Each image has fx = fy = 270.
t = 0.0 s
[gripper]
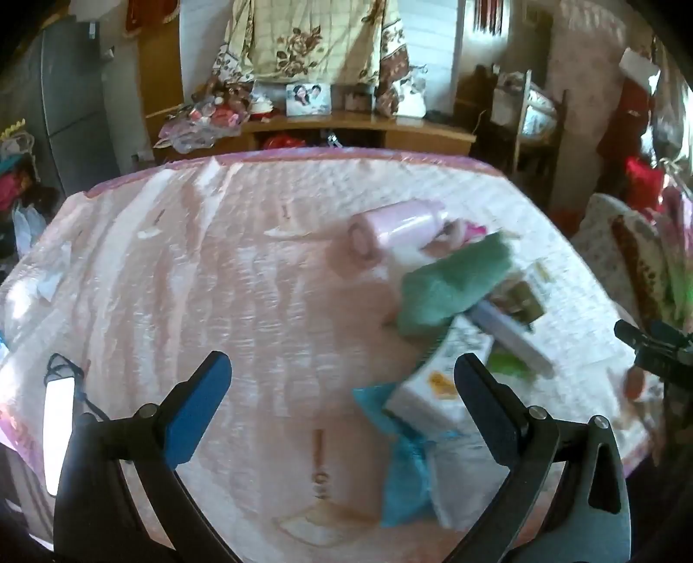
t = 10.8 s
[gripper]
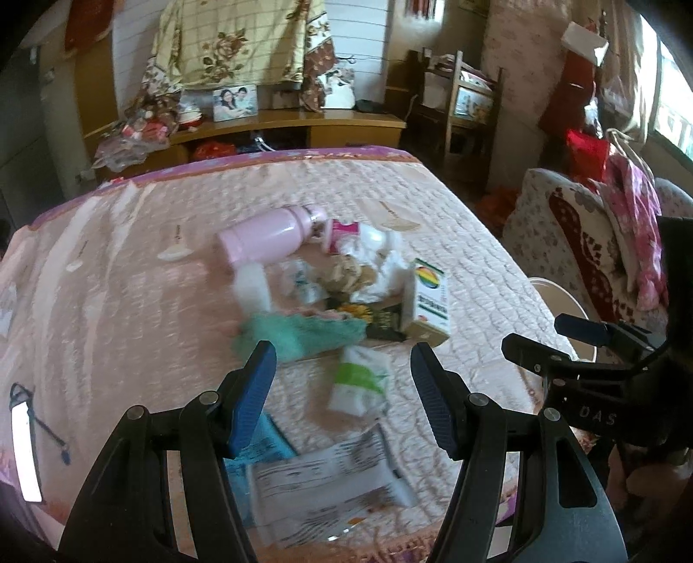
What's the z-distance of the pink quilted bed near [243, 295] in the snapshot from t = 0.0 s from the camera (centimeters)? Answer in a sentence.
The scene depth at the pink quilted bed near [243, 295] in the snapshot from t = 0.0 s is 29.9 centimetres.

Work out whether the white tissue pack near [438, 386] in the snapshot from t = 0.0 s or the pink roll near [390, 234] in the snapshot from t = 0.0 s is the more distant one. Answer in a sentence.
Between the white tissue pack near [438, 386] in the snapshot from t = 0.0 s and the pink roll near [390, 234] in the snapshot from t = 0.0 s, the object deeper in the scene is the pink roll.

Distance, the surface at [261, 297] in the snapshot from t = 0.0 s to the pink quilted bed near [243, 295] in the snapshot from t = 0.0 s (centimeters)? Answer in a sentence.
Taking depth into account, the surface at [261, 297] in the snapshot from t = 0.0 s and the pink quilted bed near [243, 295] in the snapshot from t = 0.0 s are 2.4 centimetres apart.

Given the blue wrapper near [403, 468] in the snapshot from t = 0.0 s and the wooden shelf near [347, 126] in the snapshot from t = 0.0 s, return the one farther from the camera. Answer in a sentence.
Of the blue wrapper near [403, 468] in the snapshot from t = 0.0 s and the wooden shelf near [347, 126] in the snapshot from t = 0.0 s, the one sitting further away is the wooden shelf.

